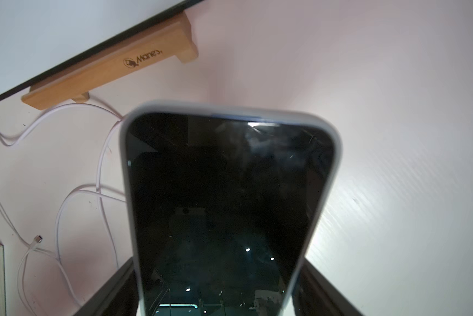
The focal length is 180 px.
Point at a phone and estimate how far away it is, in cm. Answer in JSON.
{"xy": [197, 150], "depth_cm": 6.4}
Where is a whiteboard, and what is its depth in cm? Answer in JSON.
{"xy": [14, 38], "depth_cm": 15.7}
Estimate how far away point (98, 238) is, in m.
0.28
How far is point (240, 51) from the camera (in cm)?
18.8
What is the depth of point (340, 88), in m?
0.17
